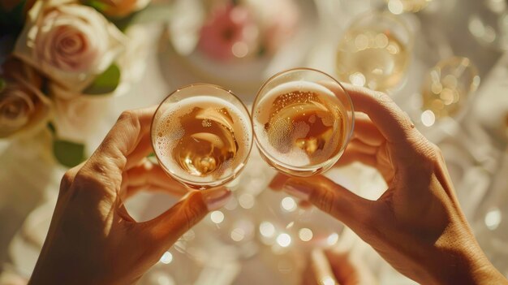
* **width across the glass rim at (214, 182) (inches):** 2.6
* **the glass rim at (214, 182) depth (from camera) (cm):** 41.9
